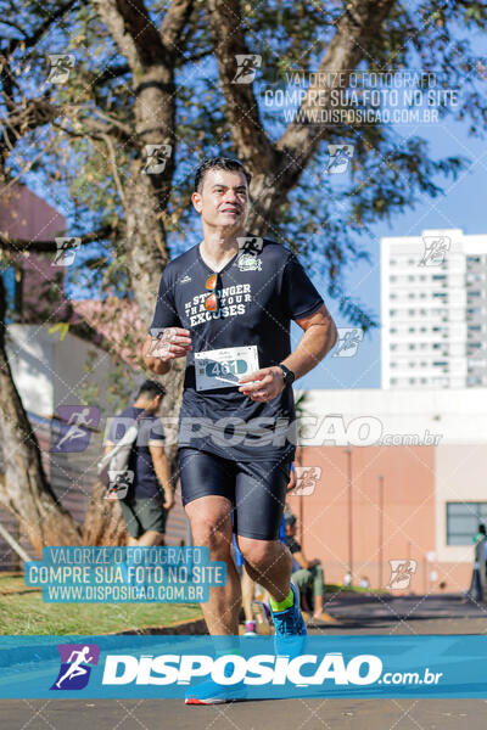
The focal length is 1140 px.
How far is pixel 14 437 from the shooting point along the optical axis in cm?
1190

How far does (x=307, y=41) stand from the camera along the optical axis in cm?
1311

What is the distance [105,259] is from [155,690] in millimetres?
8371

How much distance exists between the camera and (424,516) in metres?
53.2

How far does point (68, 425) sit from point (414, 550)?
39.0 metres

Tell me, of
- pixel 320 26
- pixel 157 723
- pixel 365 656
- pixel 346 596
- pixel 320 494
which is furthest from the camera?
pixel 320 494

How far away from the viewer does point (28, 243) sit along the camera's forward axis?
12.6m

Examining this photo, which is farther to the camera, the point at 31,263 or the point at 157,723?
the point at 31,263

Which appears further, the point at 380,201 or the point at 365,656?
the point at 380,201

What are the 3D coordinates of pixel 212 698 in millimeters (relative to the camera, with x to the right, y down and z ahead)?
(-120, 1291, 4414)

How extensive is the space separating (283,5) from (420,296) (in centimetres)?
6485

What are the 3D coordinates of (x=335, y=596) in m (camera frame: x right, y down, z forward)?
(2.08, 5.24, 25.83)

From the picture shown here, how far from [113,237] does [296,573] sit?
4.25m

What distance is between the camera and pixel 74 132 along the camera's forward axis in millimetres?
11336

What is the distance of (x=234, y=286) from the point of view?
454cm

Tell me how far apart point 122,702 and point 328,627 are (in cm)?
631

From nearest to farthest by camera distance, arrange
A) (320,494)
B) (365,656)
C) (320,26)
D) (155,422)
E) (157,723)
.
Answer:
(157,723)
(365,656)
(155,422)
(320,26)
(320,494)

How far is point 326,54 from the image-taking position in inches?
452

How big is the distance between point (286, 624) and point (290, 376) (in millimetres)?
1029

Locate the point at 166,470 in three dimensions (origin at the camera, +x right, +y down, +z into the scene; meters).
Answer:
(-0.60, 0.82, 8.87)

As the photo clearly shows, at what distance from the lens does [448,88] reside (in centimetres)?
1280

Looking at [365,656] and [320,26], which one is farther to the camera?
[320,26]

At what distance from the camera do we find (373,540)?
2046 inches
